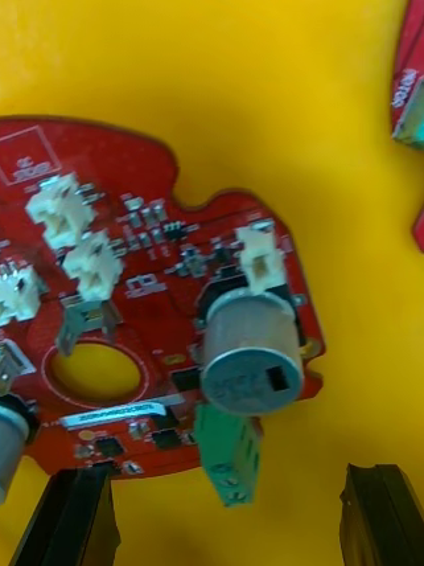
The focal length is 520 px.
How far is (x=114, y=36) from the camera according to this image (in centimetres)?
8.1

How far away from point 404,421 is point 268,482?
37mm

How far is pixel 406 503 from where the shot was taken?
9.3 cm

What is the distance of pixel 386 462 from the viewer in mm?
125

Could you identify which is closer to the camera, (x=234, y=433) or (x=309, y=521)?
(x=234, y=433)

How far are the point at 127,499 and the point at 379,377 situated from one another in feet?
0.236

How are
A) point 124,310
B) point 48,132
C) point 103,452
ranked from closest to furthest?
point 48,132 < point 124,310 < point 103,452

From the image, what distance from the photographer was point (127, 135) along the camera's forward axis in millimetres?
74

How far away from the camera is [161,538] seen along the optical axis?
145 mm

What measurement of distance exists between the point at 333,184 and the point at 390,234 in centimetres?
1.5

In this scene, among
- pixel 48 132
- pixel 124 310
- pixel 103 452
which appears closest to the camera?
pixel 48 132

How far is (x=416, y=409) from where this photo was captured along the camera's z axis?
11.6 cm

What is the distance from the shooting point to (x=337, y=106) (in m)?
0.084

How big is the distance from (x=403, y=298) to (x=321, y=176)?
0.101 feet

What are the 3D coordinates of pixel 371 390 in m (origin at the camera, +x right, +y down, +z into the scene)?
(0.035, 0.023, 0.114)

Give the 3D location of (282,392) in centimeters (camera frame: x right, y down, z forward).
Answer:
(1.1, 1.7, 8.3)

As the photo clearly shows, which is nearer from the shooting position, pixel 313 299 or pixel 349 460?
pixel 313 299

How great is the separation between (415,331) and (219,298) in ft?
0.143

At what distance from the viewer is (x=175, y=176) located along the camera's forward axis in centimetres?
7.8

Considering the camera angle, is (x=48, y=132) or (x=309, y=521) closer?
(x=48, y=132)

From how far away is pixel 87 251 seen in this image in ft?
0.266

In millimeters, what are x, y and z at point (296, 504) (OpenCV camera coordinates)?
(21, 55, 134)

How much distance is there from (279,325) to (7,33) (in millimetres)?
65
